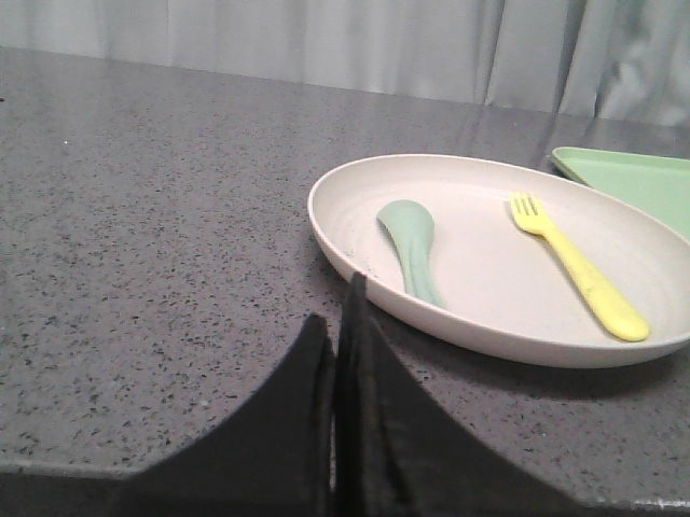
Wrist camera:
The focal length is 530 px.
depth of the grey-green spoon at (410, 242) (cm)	30.9
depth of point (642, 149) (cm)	64.1
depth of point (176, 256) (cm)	28.8
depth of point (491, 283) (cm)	29.7
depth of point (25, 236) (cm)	29.0
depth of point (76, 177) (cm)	36.7
